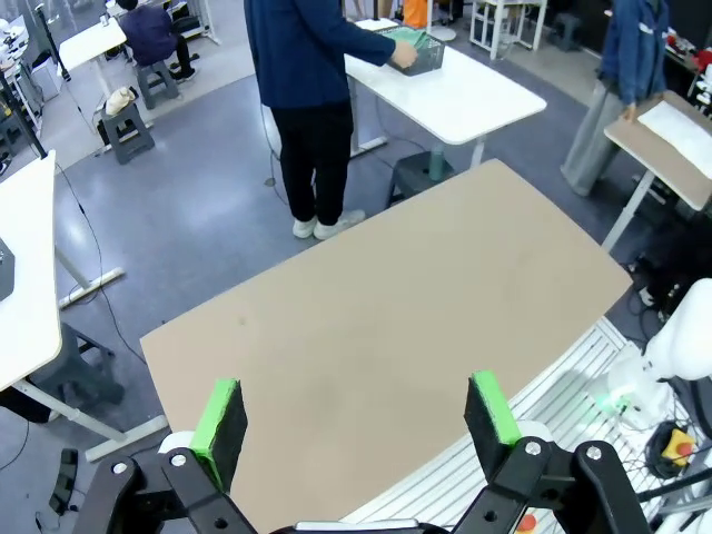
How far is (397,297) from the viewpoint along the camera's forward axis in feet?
3.14

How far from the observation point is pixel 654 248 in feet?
6.88

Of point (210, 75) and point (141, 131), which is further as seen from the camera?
point (210, 75)

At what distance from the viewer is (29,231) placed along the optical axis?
1.17m

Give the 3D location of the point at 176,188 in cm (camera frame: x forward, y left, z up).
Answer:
(255.8, 122.1, 59.9)

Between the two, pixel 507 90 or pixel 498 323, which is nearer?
pixel 498 323

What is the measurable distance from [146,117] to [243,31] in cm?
193.7

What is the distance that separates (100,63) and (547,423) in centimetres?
365.4

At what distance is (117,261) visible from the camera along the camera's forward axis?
221.1 cm

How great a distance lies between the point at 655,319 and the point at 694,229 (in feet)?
1.97

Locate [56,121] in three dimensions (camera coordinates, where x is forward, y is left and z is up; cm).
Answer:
(345.2, 337.1, 174.2)

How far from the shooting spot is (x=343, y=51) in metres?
1.22

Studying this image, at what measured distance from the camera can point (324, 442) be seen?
769mm

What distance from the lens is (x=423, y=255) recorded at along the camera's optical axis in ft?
3.37

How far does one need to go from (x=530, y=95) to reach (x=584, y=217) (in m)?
1.10

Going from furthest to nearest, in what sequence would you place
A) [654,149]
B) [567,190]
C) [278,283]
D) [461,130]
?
[567,190] → [654,149] → [461,130] → [278,283]

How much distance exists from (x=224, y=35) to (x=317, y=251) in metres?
4.58

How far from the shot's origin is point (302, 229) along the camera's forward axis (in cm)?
218.0

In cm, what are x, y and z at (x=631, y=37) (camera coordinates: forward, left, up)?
(132.6, -130.0, 111.7)

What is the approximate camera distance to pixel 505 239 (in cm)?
104.7

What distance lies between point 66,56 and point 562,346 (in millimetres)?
3780

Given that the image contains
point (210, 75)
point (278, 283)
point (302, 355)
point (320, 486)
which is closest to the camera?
point (320, 486)

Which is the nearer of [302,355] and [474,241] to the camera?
[302,355]
